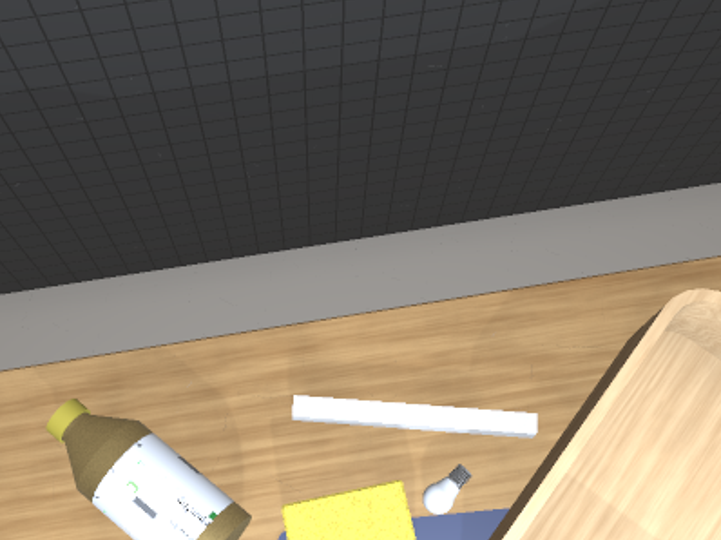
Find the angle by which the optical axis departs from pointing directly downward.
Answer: 19 deg
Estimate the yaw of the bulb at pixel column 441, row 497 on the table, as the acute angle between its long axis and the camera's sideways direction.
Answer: 45 deg
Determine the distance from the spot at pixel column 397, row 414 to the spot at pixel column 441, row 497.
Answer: 2.7 inches
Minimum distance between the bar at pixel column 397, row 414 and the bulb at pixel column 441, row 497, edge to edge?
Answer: 1.0 inches
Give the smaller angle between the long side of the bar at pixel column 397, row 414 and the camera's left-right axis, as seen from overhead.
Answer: 4 deg
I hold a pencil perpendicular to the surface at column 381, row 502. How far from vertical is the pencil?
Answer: 0 deg
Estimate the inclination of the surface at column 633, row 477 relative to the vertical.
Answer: 90 deg
